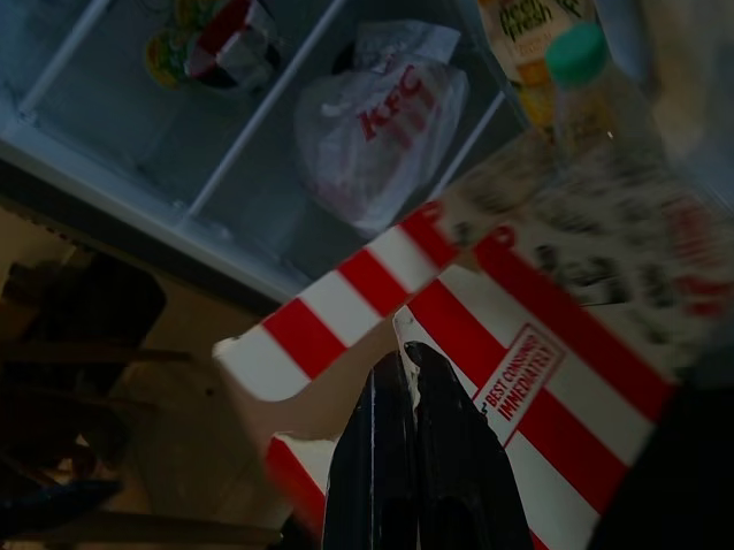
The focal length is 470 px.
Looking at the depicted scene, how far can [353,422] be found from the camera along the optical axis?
0.085 metres

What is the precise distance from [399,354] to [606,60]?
0.630 feet

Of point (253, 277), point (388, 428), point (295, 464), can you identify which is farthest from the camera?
point (253, 277)

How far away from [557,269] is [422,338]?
0.068 meters

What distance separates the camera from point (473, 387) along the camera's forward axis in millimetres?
139

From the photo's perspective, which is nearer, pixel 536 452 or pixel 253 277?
pixel 536 452

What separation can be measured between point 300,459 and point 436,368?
44mm

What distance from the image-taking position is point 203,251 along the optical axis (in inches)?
17.05

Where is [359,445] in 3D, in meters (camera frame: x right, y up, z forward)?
(-0.001, -0.029, 0.078)

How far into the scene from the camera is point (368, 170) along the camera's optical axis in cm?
51.9

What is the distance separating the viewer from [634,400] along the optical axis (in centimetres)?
16.0

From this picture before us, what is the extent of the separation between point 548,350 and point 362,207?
39.2 centimetres

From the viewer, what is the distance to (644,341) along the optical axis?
18.2 centimetres

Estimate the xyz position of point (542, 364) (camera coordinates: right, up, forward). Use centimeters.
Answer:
(5.8, -2.9, 15.1)

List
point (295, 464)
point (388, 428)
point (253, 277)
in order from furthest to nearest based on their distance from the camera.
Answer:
point (253, 277)
point (295, 464)
point (388, 428)

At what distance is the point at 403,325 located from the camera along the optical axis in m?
0.138

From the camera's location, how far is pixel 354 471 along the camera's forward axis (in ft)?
0.241

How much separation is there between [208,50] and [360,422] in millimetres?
489

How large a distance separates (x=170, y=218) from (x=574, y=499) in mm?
418

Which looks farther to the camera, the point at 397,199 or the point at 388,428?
the point at 397,199

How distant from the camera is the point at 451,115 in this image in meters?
0.530

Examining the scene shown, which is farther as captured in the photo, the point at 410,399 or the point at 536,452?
the point at 536,452

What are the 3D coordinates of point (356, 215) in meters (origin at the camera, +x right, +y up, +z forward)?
(-0.012, 0.068, 0.532)
